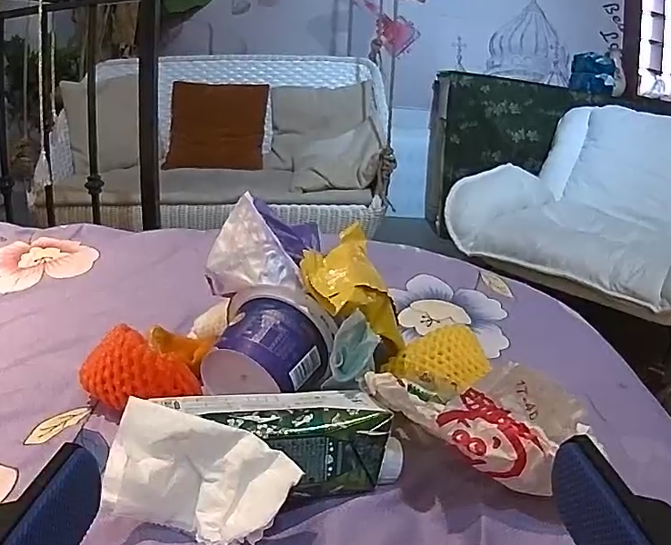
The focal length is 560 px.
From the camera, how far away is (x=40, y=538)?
77mm

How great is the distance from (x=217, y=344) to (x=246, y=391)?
3.5 cm

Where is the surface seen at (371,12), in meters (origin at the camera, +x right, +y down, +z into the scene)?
(0.176, -1.260, 2.494)

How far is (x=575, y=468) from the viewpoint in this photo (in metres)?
0.10

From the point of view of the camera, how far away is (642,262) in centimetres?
116.9

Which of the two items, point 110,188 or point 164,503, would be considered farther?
point 110,188

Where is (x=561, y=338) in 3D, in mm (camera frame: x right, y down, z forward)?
(203, 58, 471)

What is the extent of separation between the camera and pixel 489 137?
225.8cm

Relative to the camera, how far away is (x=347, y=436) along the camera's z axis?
0.26m

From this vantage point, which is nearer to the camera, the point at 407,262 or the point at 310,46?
the point at 407,262

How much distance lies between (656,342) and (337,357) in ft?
4.03

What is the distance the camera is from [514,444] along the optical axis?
9.27 inches

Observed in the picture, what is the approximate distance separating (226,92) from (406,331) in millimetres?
1679

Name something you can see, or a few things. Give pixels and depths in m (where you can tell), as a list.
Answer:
- wicker swing seat (304,196): 1.552 m
- dark green drink carton (314,437): 0.257 m
- crumpled white tissue (198,474): 0.233 m
- purple-labelled tub (270,345): 0.339 m
- orange foam fruit net (134,369)

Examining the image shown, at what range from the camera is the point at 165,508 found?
0.732ft

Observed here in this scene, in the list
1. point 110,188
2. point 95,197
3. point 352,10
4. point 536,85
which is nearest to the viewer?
point 95,197

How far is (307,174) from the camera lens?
160.4cm

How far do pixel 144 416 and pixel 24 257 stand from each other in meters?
0.46
